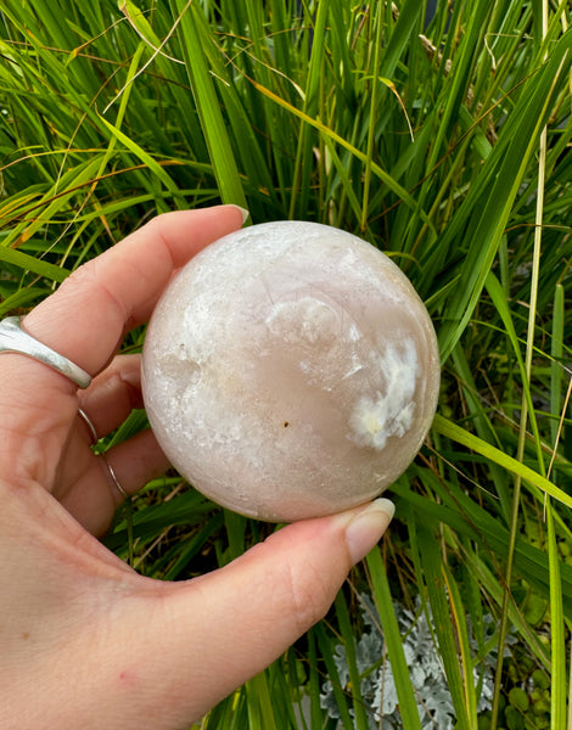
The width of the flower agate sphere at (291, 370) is 2.8 inches.
